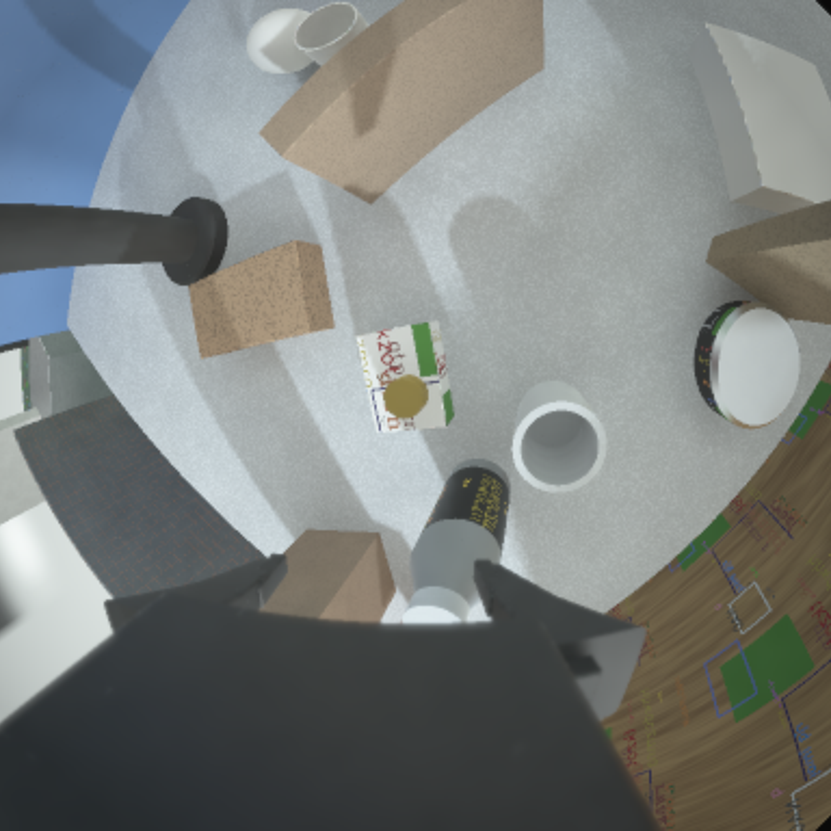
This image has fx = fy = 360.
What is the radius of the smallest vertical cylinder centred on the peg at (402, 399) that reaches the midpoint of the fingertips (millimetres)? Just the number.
41
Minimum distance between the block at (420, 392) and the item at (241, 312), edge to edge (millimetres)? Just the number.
31
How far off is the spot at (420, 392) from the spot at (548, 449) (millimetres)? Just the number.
99
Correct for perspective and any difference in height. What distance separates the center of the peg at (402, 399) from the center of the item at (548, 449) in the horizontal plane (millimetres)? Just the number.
98
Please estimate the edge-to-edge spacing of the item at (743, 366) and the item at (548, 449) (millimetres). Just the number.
85
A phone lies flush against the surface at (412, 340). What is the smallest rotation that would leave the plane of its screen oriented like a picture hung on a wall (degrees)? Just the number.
90
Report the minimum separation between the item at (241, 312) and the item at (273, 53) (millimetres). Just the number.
168
